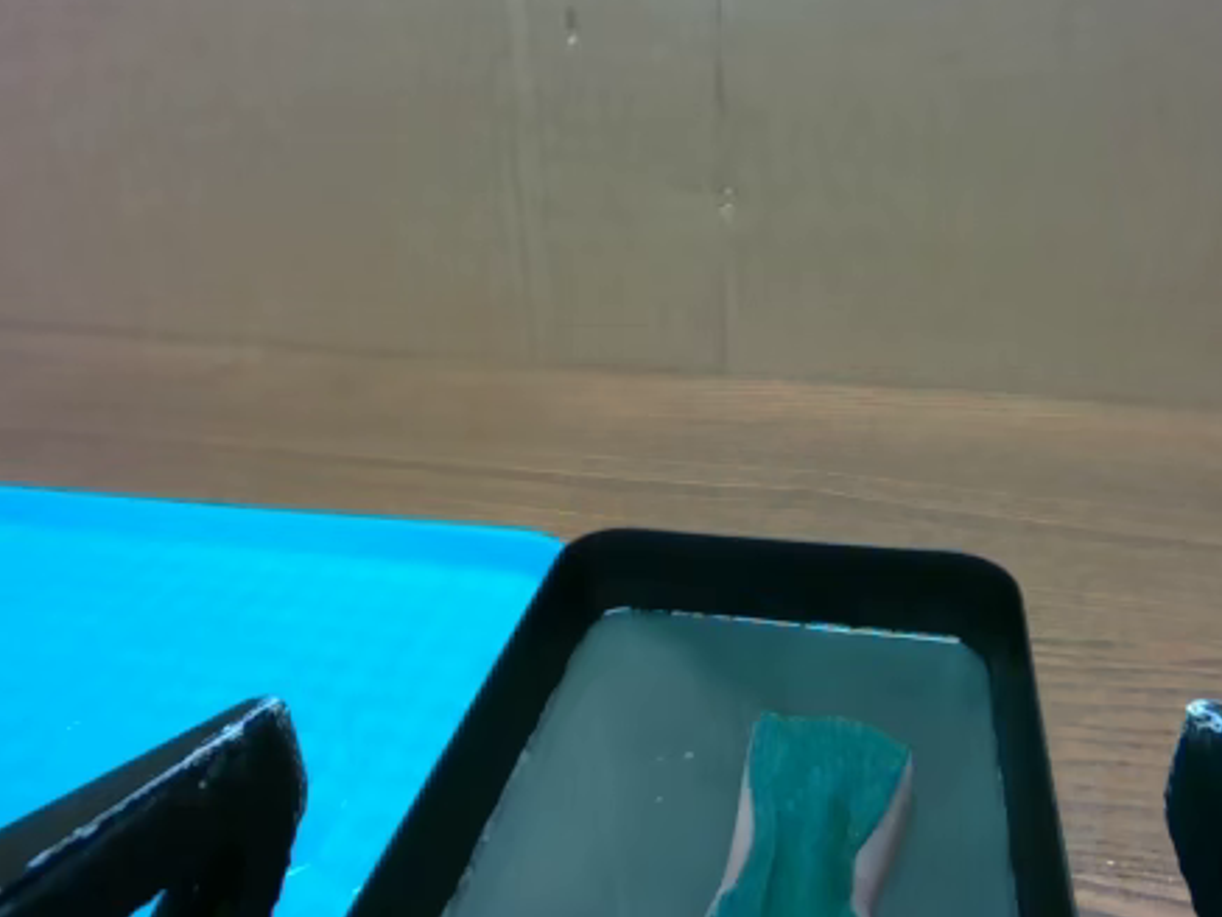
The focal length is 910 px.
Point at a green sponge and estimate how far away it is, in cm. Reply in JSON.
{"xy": [809, 798], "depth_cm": 28.0}
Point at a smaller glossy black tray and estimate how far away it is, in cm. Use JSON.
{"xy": [781, 560], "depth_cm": 38.8}
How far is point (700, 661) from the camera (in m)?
0.376
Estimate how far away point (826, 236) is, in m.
0.605
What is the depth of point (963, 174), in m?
0.571
